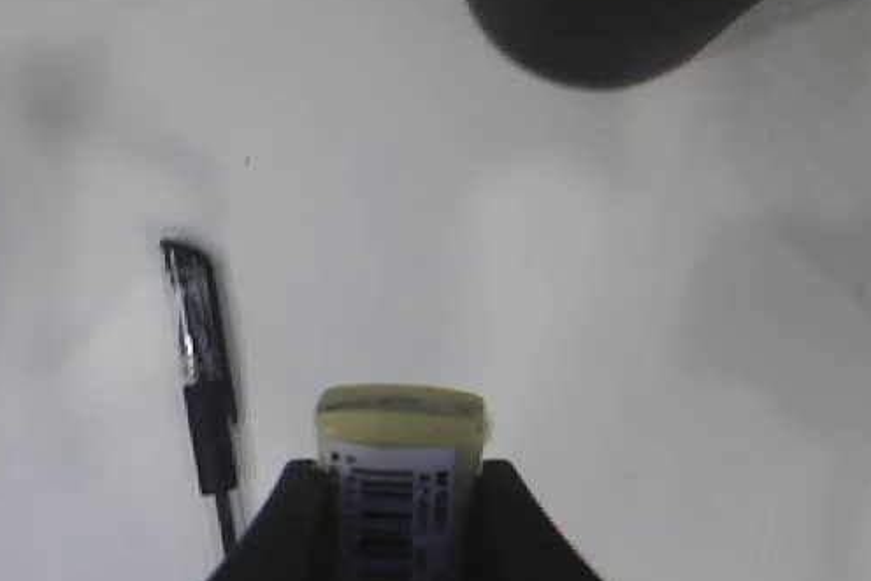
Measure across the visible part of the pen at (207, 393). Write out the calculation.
Real size ≈ 1.3 cm
Opposite edges: (185, 397), (234, 390)
Apparent size = √((234 - 185)² + (397 - 390)²) = 49 px
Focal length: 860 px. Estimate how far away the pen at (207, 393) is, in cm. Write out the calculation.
Distance = focal length × real size / apparent size = 860 × 1.3 / 49 = 22.8 cm
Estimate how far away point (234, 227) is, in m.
0.238
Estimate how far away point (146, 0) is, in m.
0.237
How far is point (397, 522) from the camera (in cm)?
10.5
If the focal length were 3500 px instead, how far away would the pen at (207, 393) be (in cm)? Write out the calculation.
Distance = focal length × real size / apparent size = 3500 × 1.3 / 49 = 92.9 cm
